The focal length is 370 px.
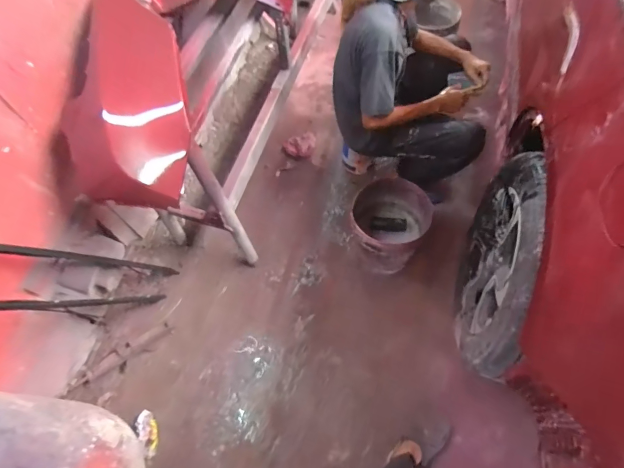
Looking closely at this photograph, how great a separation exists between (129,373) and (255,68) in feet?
5.46

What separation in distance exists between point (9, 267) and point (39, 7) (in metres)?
0.69

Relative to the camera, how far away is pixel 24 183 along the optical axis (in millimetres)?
1091

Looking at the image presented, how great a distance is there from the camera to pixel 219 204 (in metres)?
1.22

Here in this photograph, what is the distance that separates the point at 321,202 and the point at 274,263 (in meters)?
0.33

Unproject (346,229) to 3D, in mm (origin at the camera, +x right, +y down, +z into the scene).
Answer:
(154, -16, 1580)

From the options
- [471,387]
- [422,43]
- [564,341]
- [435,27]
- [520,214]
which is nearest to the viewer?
[564,341]

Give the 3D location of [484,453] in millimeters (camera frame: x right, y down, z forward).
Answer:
(597, 757, 1215)

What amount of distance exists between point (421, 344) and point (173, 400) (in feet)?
3.09

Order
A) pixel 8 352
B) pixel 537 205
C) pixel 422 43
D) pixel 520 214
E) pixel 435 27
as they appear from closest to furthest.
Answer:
pixel 537 205
pixel 520 214
pixel 8 352
pixel 422 43
pixel 435 27

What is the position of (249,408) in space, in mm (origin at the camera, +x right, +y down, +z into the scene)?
(-217, 613, 1310)

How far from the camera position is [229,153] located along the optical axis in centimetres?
194.0

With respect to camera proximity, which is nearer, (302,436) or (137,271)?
(302,436)

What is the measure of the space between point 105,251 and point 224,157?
2.632 feet

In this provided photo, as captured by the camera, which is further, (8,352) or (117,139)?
(8,352)

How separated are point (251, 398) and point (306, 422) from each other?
8.50 inches

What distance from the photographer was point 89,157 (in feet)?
3.87

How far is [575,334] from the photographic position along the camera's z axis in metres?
0.63

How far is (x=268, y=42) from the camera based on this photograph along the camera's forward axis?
7.236 feet

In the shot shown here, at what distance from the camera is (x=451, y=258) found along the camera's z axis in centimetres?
149.3

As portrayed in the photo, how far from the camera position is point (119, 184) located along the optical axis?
1027mm

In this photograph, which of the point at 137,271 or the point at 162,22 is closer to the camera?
the point at 162,22

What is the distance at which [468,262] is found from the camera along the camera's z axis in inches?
52.92
